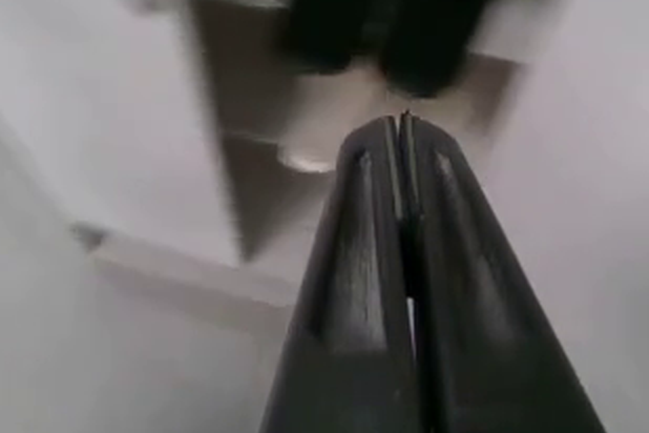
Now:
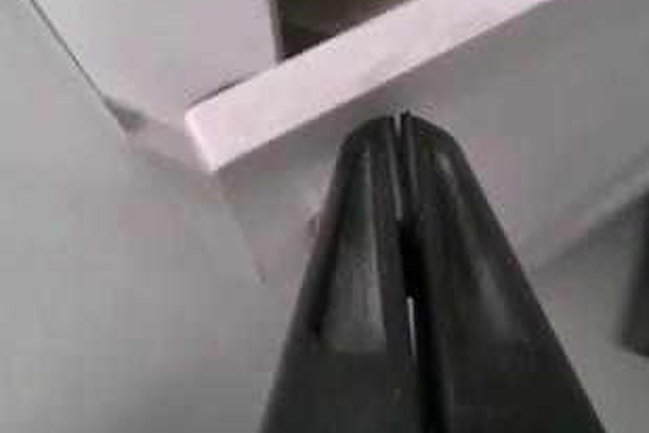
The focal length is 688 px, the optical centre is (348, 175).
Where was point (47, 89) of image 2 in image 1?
[16, 223]
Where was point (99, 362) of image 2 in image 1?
out of view
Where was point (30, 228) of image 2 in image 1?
[11, 348]
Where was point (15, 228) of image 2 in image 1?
out of view
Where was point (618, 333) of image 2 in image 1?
hidden
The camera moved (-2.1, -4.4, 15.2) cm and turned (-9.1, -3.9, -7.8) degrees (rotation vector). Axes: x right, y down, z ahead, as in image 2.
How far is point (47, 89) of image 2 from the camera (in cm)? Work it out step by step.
Match in image 1: (16, 223)
Lens distortion: small
With the camera's turn undone = (16, 223) rotated by (9.1, 3.9, 7.8) degrees = (74, 73)
Shift in x = 74 - 47 = 27 px
Pixels from centre = 74 - 348 = -274 px
Depth = (focal length * move right - pixels from centre * move ahead) / shift = (688 * (-2.1) - (-274) * 15.2) / 27 = (-1444.8 - (-4164.8)) / 27 = 2720 / 27 = 100.7 cm
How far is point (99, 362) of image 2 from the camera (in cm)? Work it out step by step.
Match in image 1: out of view, so can't triangulate
Depth by eye ~ 88.3 cm
